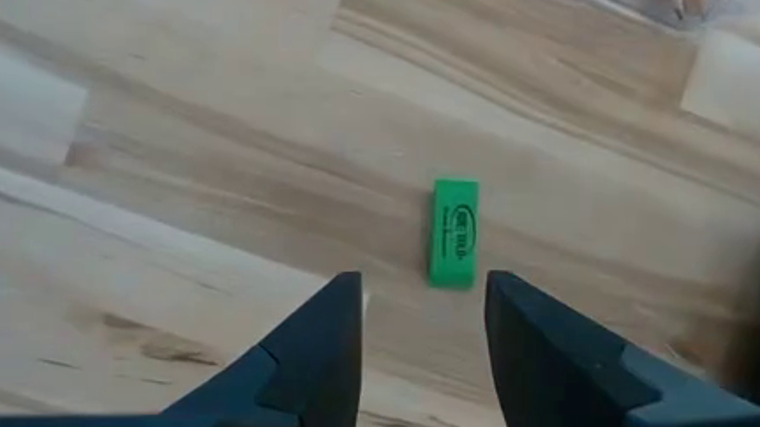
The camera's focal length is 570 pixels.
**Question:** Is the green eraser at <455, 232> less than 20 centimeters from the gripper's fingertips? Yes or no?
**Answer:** Yes.

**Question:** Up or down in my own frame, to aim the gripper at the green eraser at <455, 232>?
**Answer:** Down.

